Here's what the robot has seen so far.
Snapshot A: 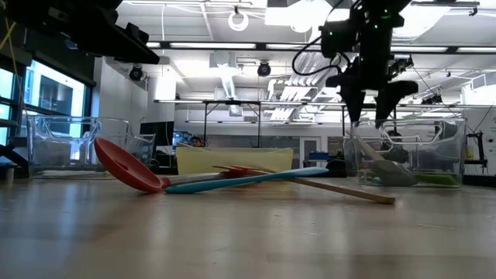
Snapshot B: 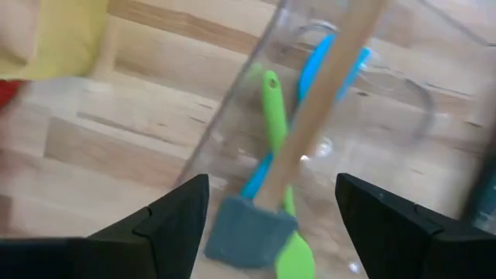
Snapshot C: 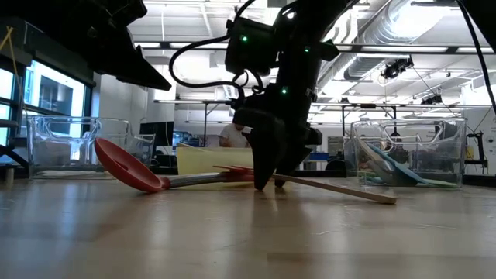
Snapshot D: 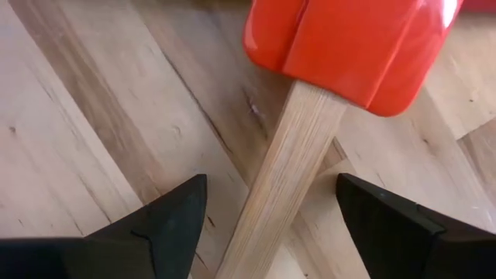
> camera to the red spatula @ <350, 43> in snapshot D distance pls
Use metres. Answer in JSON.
{"estimate_m": 0.061}
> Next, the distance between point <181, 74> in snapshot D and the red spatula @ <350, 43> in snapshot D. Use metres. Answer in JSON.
{"estimate_m": 0.060}
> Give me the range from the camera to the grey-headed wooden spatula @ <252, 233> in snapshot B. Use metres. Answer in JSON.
{"estimate_m": 0.191}
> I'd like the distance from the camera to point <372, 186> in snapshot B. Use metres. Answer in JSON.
{"estimate_m": 0.090}
